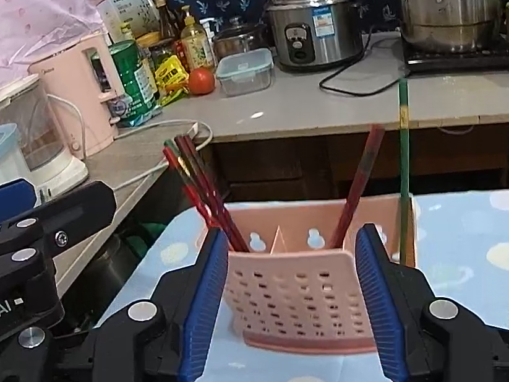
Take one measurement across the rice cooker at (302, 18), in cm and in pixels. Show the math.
True span ≈ 23.6 cm
Opposite edges: (268, 22), (358, 13)
Apparent span = √((358 − 268)² + (22 − 13)²) = 90 px
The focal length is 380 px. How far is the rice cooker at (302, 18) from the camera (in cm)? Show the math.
Depth = focal length × true span ÷ apparent span = 380 × 23.6 ÷ 90 = 99.6 cm
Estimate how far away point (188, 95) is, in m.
1.051
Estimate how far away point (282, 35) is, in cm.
97.3
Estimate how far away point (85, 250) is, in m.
0.467
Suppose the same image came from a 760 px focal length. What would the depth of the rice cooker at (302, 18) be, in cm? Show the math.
Depth = focal length × true span ÷ apparent span = 760 × 23.6 ÷ 90 = 199.3 cm
